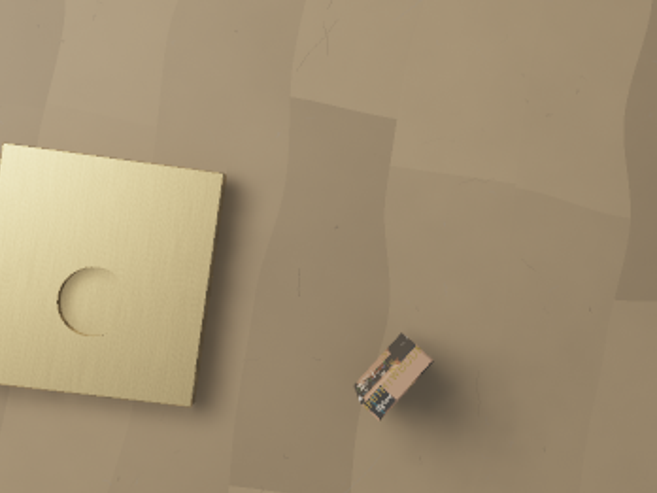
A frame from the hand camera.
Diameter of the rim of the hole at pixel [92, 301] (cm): 3
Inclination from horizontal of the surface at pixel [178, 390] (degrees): 0
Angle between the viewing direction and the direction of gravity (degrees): 2
